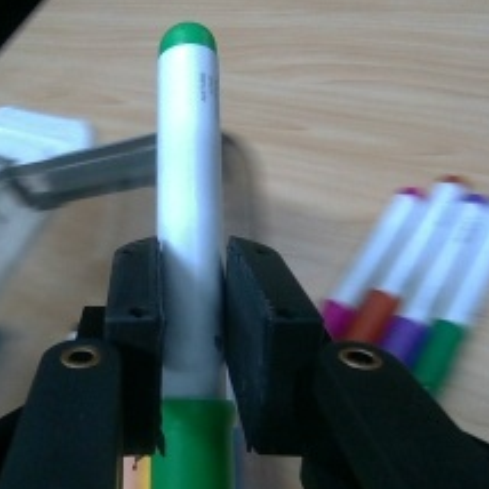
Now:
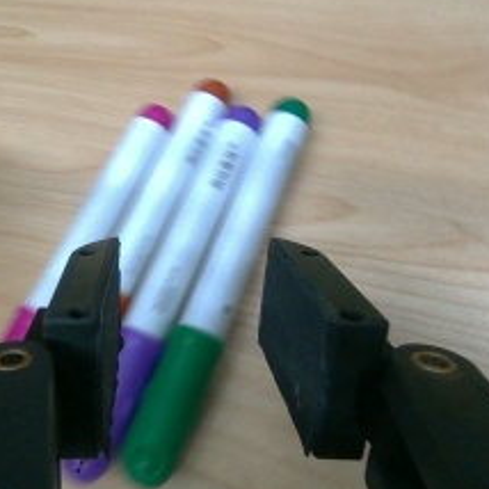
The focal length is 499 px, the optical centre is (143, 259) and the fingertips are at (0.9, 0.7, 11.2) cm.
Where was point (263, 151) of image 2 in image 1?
out of view
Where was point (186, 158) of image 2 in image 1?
[437, 223]
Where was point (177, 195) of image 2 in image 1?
[434, 244]
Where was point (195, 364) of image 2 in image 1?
[447, 345]
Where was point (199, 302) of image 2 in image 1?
[454, 308]
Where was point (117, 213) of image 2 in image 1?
[390, 252]
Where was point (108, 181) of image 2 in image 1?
[381, 232]
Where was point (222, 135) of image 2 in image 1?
[464, 211]
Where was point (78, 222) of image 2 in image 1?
[365, 255]
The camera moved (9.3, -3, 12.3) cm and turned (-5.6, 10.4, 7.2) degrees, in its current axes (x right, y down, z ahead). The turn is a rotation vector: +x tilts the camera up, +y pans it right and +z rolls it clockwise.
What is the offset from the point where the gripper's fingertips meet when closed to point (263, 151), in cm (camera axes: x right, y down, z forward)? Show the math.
In image 1: out of view, so can't triangulate
Estimated depth ~ 16.6 cm
Right of the camera = (x - centre x) * depth / focal length = (263 - 143) * 16.6 / 499 = 4.0 cm
Down from the camera = (y - centre y) * depth / focal length = (151 - 259) * 16.6 / 499 = -3.6 cm
Offset = (right, down, depth) - fingertips = (4.0, -3.6, 16.6) - (0.9, 0.7, 11.2) = (3.1, -4.3, 5.4) cm
If I closed now, would that point be between the fingertips? no
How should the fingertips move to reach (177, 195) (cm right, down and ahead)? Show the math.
In image 1: (434, 244)
Lens distortion: small
With the camera's turn undone = (434, 244) rotated by (5.6, -10.4, -7.2) degrees = (319, 170)
Disparity in x = 319 - 177 = 142 px
Pixels from centre = 319 - 143 = 176 px
Depth = (focal length * move right - pixels from centre * move ahead) / disparity = (499 * 9.3 - 176 * 12.3) / 142 = (4640.7 - 2164.8) / 142 = 2475.9 / 142 = 17.4 cm
Right of the camera = (x - centre x) * depth / focal length = (177 - 143) * 17.4 / 499 = 1.2 cm
Down from the camera = (y - centre y) * depth / focal length = (195 - 259) * 17.4 / 499 = -2.2 cm
Offset = (right, down, depth) - fingertips = (1.2, -2.2, 17.4) - (0.9, 0.7, 11.2) = (0.3, -2.9, 6.2) cm
If I closed now, would that point be between the fingertips? no
